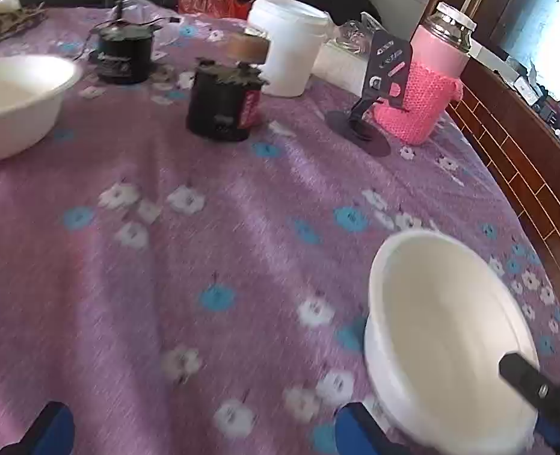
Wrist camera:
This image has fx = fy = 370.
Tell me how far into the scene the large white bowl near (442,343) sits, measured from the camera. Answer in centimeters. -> 24.3
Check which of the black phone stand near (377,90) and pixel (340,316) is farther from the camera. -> black phone stand near (377,90)
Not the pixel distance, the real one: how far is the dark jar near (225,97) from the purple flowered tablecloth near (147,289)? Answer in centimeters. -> 16.5
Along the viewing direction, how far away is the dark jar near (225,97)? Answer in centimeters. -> 27.7
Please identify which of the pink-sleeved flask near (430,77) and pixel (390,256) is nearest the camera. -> pixel (390,256)
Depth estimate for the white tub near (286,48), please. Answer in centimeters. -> 36.0
